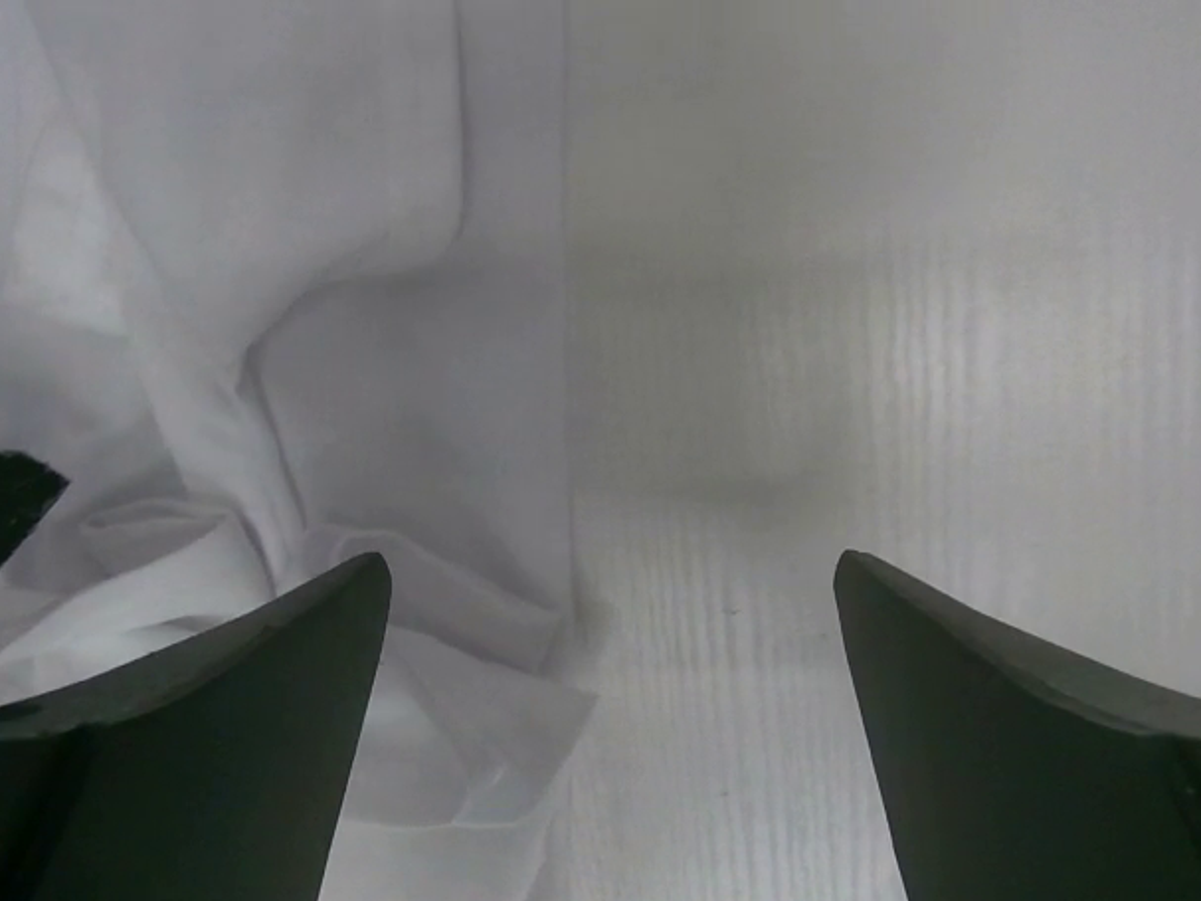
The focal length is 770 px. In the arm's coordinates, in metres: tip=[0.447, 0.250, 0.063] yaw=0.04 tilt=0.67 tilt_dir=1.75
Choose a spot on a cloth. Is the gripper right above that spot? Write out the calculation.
Cloth: pixel (268, 317)
Spot straight below the gripper: (627, 515)
Error right in the picture ≈ -0.089 m
Error up in the picture ≈ 0.049 m
Picture right, in the arm's axes = (cos(yaw), sin(yaw)) = (cos(0.04), sin(0.04)) = (0.999, 0.040)
Picture up, in the arm's axes = (-sin(yaw), cos(yaw)) = (-0.040, 0.999)
Move = error right × picture right + error up × picture up = -0.089 × (0.999, 0.040) + 0.049 × (-0.040, 0.999) = (-0.091, 0.045) m
Goal = tip + move = (0.447, 0.250) + (-0.091, 0.045) = (0.356, 0.295) m
Distance to move = √((-0.091)² + 0.045²) = 0.102 m
Lined up (within 0.02 m)? 0.102 ≥ 0.02, so no
